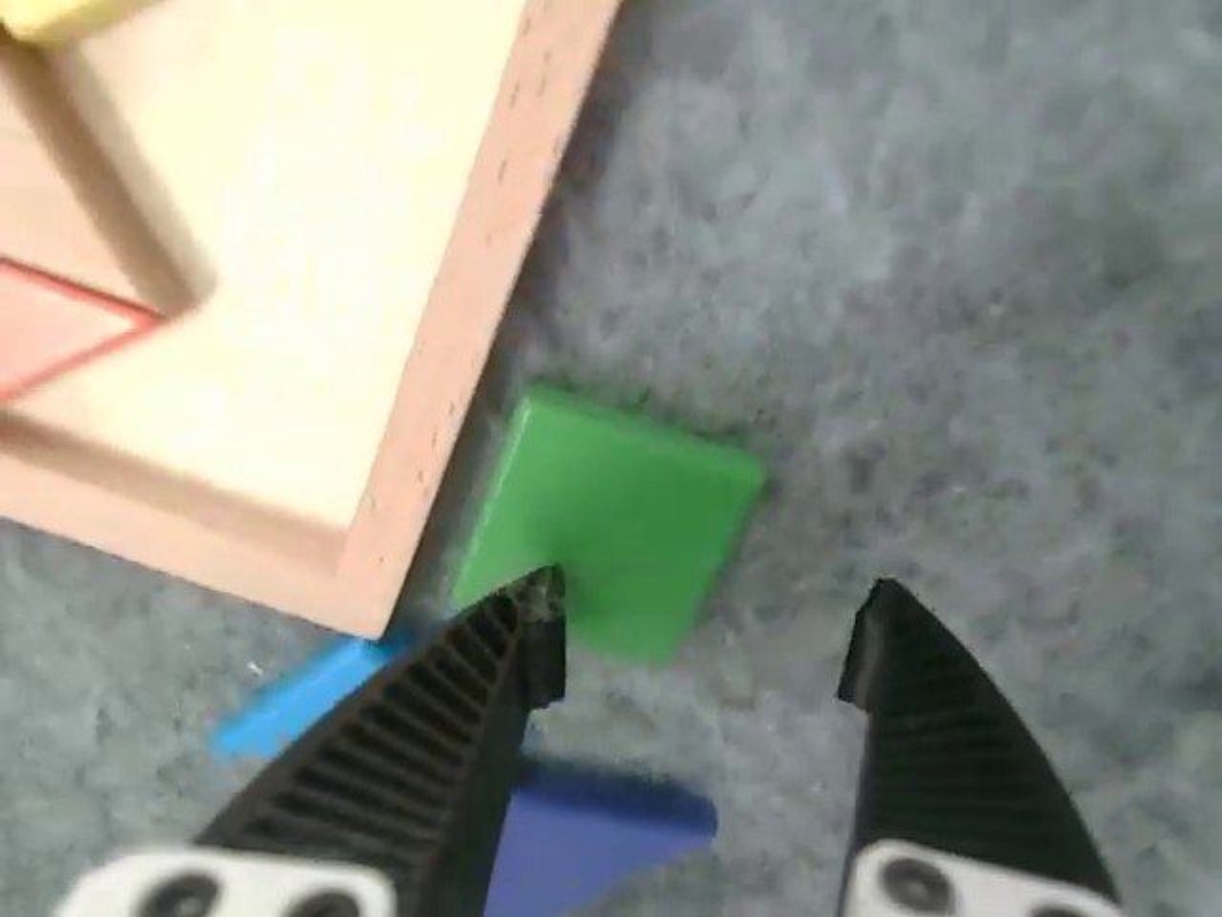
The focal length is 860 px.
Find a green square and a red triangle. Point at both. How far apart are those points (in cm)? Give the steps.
Green square: pixel (617, 497), depth ≈ 11.8 cm
Red triangle: pixel (58, 323), depth ≈ 10.9 cm
Difference across the image ≈ 7.3 cm
Depth difference = 11.8 − 10.9 = 0.9 cm
Distance = √(difference across the image² + depth difference²) = √(7.3² + 0.9²) = 7.4 cm
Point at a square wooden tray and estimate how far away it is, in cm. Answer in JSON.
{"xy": [354, 157], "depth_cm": 10.9}
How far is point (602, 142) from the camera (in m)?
0.111
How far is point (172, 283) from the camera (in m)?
0.113
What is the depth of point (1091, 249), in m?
0.114
